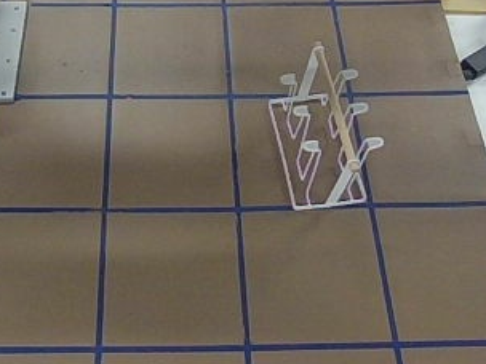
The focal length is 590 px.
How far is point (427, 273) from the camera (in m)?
1.000
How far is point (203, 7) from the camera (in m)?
1.296
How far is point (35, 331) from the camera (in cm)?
95.7
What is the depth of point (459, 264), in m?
1.005
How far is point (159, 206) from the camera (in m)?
1.063
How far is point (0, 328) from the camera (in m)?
0.962
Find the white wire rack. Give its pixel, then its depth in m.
(323, 152), 1.117 m
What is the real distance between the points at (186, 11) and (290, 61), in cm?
25.0
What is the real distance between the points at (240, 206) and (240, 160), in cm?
9.4
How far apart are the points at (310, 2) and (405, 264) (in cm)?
59.2
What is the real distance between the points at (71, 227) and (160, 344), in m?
0.253
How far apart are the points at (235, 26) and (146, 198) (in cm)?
43.5
